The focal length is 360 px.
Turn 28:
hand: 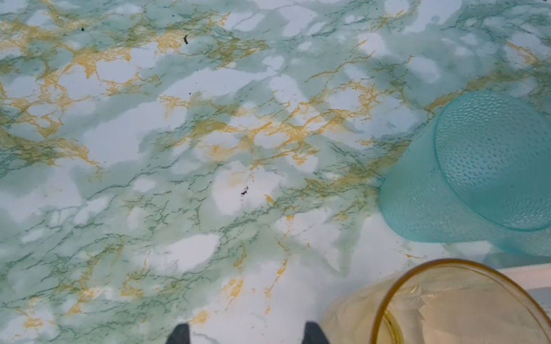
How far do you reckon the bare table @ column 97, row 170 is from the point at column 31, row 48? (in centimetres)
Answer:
About 14.1 cm
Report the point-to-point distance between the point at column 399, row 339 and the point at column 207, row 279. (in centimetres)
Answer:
About 14.6 cm
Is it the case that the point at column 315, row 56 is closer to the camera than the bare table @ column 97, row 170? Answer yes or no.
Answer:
No
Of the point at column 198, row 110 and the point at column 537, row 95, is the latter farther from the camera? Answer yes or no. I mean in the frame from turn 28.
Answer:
Yes
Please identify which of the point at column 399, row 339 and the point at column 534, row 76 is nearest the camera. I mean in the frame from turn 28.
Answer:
The point at column 399, row 339
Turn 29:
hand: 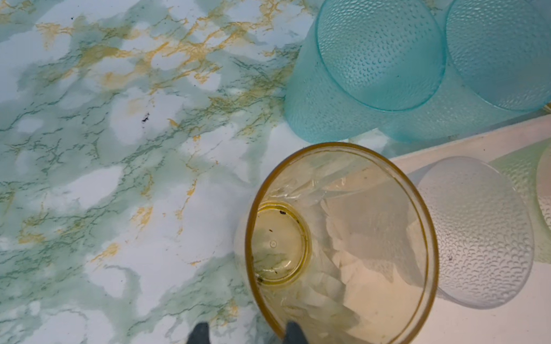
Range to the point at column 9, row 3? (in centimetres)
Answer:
About 26.5 cm
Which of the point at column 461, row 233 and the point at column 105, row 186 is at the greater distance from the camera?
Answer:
The point at column 105, row 186
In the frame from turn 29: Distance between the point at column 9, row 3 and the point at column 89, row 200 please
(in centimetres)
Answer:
About 16.7 cm
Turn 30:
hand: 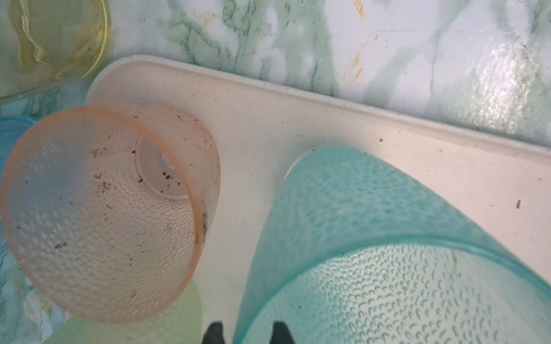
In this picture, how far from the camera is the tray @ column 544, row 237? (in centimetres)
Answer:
About 19.4 cm
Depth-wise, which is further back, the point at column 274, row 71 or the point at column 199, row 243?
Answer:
The point at column 274, row 71
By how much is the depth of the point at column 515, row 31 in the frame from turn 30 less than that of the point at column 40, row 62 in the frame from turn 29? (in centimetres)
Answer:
9.4 cm
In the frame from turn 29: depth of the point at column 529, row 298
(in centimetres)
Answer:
About 32.8 cm
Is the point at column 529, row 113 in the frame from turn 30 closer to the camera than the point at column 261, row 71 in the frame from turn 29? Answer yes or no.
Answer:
Yes
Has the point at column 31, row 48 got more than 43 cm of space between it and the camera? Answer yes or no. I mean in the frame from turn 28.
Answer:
No
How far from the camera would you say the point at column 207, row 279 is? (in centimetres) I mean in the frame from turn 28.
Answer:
About 28.6 cm
